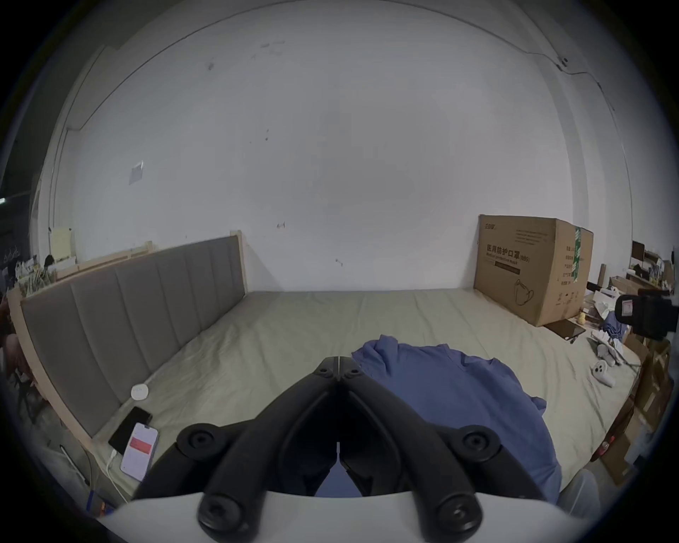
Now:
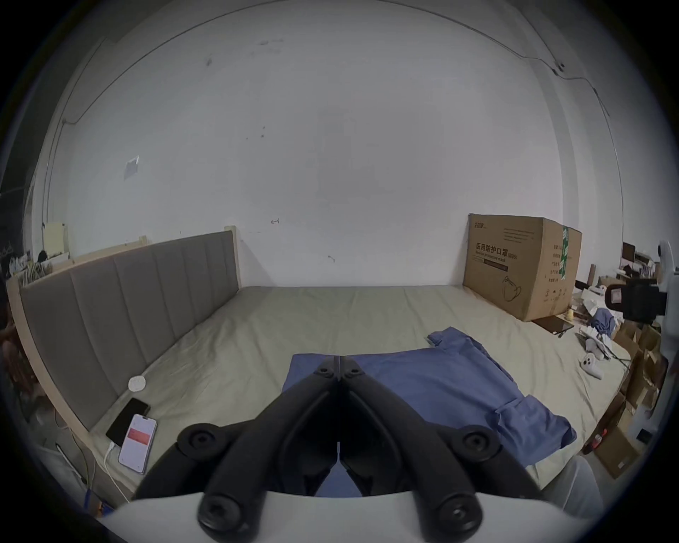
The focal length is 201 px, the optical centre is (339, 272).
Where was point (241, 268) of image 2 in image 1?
[247, 273]
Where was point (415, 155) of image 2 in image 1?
[423, 155]
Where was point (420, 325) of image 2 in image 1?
[430, 332]
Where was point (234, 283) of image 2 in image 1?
[240, 288]
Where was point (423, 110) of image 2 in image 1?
[429, 109]
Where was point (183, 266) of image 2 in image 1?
[186, 273]
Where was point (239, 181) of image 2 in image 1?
[244, 185]
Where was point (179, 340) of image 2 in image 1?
[183, 347]
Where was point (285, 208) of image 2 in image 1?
[291, 211]
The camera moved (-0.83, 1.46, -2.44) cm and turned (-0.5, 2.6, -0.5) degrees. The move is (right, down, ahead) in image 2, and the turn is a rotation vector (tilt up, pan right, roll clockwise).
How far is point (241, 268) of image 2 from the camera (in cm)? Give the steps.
Same point in image 1: (247, 273)
Lens distortion: too large to triangulate
Estimated depth ≈ 117.9 cm
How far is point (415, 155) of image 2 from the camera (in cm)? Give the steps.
Same point in image 1: (423, 155)
Lens distortion: too large to triangulate
Estimated depth ≈ 104.5 cm
